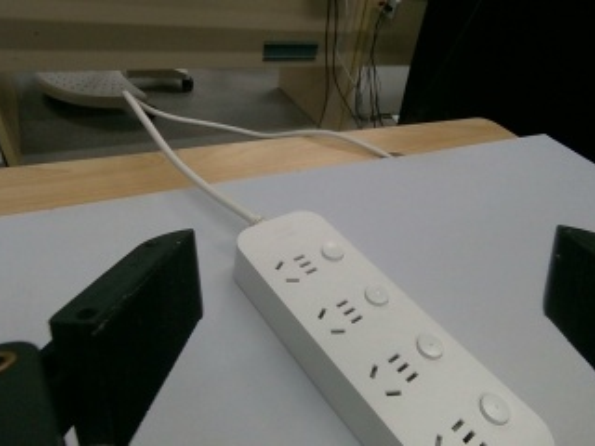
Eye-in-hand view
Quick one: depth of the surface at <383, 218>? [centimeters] The surface at <383, 218> sits about 34.6 cm away.
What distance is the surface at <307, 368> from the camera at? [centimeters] Depth: 22.2 cm.
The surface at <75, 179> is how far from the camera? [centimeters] Looks like 36.6 cm.
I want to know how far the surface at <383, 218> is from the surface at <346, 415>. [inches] I get 7.2 in.
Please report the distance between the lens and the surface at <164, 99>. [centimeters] It's 185.1 cm away.
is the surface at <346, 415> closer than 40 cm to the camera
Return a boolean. True
